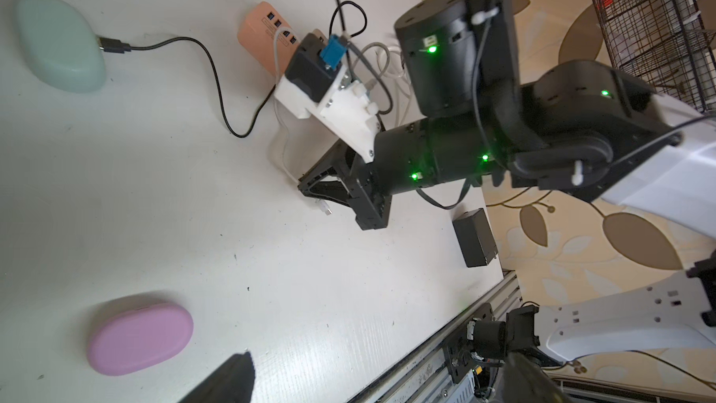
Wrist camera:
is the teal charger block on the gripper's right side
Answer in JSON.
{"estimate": false}

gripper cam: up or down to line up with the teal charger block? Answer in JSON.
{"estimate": "up"}

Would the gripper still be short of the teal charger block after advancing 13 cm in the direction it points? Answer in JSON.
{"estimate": true}

